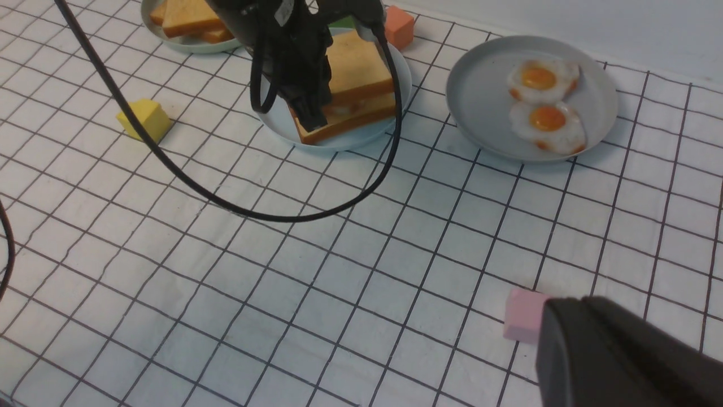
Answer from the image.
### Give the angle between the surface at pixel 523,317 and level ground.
4 deg

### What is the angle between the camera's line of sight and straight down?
32 deg

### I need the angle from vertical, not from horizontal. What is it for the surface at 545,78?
87 deg

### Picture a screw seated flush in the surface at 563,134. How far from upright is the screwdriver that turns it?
3 deg

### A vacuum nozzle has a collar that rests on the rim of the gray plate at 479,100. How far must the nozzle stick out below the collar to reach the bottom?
1.3 centimetres

